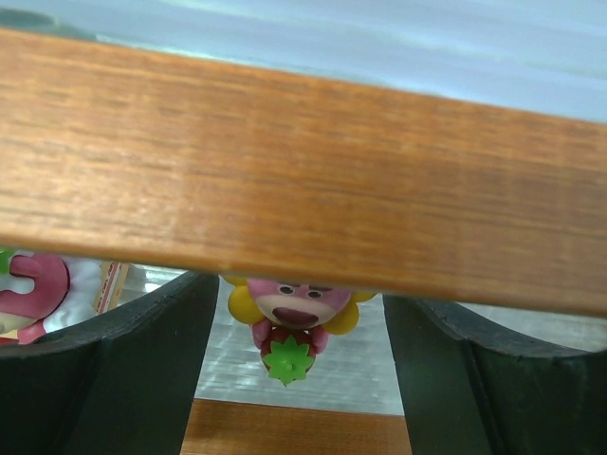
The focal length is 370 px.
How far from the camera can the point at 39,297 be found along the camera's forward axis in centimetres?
11.8

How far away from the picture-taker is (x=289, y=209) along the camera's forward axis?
0.033m

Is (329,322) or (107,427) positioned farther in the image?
(329,322)

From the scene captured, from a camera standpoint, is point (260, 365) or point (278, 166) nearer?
point (278, 166)

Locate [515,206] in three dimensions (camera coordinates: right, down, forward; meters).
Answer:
(0.020, -0.002, 0.036)

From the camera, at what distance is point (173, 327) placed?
10.6cm

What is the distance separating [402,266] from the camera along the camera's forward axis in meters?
0.034

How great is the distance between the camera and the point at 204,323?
0.135 metres

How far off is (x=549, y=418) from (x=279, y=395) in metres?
0.272

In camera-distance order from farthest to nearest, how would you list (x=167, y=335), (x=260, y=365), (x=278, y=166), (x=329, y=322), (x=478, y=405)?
(x=260, y=365) > (x=329, y=322) > (x=167, y=335) > (x=478, y=405) > (x=278, y=166)

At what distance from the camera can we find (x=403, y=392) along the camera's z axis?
117 mm

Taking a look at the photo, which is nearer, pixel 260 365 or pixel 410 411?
pixel 410 411

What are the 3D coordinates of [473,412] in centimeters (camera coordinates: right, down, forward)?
(2.9, 3.3, 6.5)

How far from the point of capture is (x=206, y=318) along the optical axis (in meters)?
0.137

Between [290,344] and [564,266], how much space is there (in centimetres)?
11.2

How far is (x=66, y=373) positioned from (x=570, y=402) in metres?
0.074

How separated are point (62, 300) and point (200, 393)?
0.191m

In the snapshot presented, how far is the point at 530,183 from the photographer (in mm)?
37

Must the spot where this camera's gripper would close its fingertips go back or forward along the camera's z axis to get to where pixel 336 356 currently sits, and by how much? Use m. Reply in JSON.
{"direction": "forward", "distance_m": 0.158}

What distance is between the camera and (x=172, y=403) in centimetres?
10.5

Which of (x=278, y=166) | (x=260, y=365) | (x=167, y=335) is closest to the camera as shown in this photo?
(x=278, y=166)

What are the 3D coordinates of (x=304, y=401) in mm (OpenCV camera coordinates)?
(-4, 139, 293)

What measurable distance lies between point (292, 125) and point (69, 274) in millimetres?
128

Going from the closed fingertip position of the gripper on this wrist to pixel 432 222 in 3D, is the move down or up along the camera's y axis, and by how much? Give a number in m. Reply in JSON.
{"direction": "up", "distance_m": 0.019}

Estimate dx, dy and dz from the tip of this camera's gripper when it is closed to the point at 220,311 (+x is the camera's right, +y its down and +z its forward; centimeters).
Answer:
(-7.0, 5.3, 16.1)

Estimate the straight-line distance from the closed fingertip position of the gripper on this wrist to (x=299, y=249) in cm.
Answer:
11.8

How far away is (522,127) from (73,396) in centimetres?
7.8
